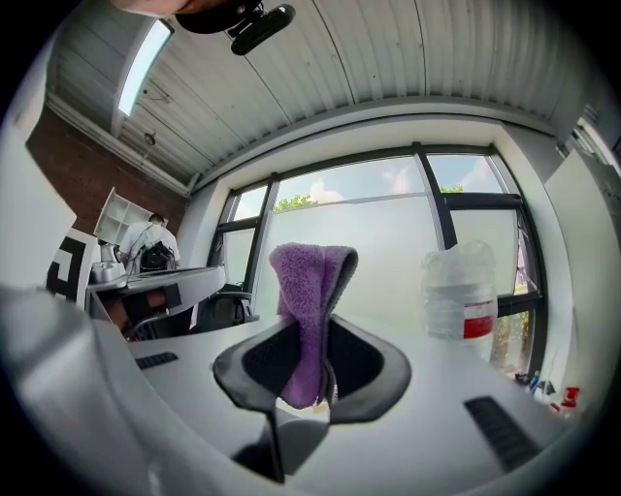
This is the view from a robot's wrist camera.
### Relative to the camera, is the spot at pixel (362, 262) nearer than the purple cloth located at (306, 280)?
no

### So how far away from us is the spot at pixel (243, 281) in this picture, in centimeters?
Around 159.8 centimeters.

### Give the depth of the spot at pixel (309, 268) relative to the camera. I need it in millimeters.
97 millimeters from the camera.

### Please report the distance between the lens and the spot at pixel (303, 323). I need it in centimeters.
Roughly 9.2 centimeters.

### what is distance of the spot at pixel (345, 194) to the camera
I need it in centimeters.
Looks like 134.2 centimeters.

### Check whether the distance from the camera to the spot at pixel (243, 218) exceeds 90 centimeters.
yes

